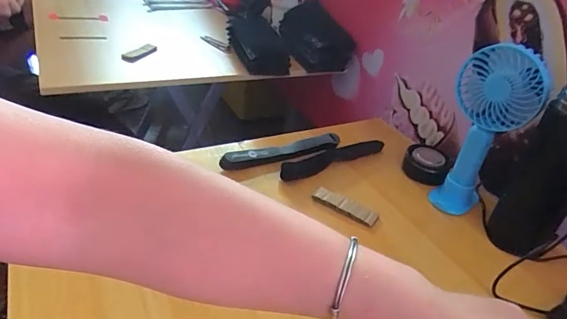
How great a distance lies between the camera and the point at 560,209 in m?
0.470

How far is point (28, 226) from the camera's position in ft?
0.662

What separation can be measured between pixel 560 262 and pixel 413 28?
1.662 feet

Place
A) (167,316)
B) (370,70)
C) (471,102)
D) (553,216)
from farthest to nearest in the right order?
(370,70) → (471,102) → (553,216) → (167,316)

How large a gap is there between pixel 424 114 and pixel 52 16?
3.375 feet

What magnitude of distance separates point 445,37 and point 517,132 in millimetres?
230

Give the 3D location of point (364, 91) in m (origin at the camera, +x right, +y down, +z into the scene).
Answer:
(0.197, -0.164, 0.935)

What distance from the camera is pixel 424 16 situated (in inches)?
30.02

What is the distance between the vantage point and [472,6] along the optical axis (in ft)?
2.110

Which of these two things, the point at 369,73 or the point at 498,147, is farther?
the point at 369,73

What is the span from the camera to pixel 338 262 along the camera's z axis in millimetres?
232

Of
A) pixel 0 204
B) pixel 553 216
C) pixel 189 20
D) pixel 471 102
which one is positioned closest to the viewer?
pixel 0 204

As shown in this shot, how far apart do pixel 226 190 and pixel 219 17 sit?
109.4 centimetres

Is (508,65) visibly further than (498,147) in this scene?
No

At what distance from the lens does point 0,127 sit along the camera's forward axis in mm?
195

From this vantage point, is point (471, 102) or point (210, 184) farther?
point (471, 102)

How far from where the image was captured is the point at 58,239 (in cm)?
20.9

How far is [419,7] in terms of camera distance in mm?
767

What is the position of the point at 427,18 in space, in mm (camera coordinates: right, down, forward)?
(284, -276, 758)

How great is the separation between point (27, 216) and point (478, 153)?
52.7cm

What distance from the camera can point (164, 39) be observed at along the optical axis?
3.428 feet

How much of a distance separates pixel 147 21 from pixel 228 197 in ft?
3.624

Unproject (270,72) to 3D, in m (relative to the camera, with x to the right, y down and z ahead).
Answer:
(-0.029, -0.190, 0.855)
